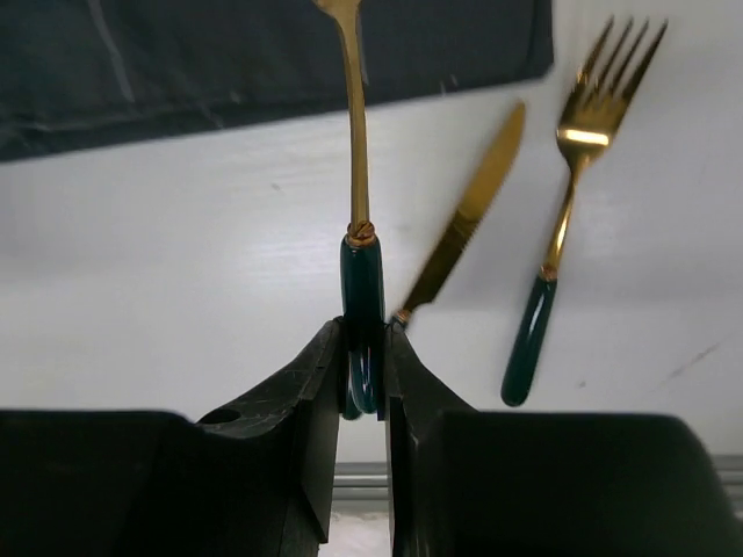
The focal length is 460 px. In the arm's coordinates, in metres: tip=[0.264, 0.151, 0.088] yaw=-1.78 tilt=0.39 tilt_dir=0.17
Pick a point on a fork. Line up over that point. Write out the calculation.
Fork: at (599, 99)
Going straight down, the gripper lands at: (364, 333)
Error right in the picture ≈ 0.080 m
Error up in the picture ≈ 0.063 m
Picture right, in the arm's axes = (cos(yaw), sin(yaw)) = (cos(-1.78), sin(-1.78)) = (-0.208, -0.978)
Picture up, in the arm's axes = (-sin(yaw), cos(yaw)) = (0.978, -0.208)
Move = error right × picture right + error up × picture up = 0.080 × (-0.208, -0.978) + 0.063 × (0.978, -0.208) = (0.045, -0.091) m
Goal = tip + move = (0.264, 0.151) + (0.045, -0.091) = (0.309, 0.060) m
Distance to move = √(0.045² + (-0.091)²) = 0.102 m
Lined up already (within 0.02 m)? 0.102 ≥ 0.02, so no
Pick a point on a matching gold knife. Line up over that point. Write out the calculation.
Matching gold knife: at (489, 179)
Going straight down, the gripper lands at: (364, 333)
Error right in the picture ≈ 0.041 m
Error up in the picture ≈ 0.028 m
Picture right, in the arm's axes = (cos(yaw), sin(yaw)) = (cos(-1.78), sin(-1.78)) = (-0.208, -0.978)
Picture up, in the arm's axes = (-sin(yaw), cos(yaw)) = (0.978, -0.208)
Move = error right × picture right + error up × picture up = 0.041 × (-0.208, -0.978) + 0.028 × (0.978, -0.208) = (0.019, -0.046) m
Goal = tip + move = (0.264, 0.151) + (0.019, -0.046) = (0.283, 0.105) m
Distance to move = √(0.019² + (-0.046)²) = 0.050 m
Lined up already (within 0.02 m)? 0.050 ≥ 0.02, so no
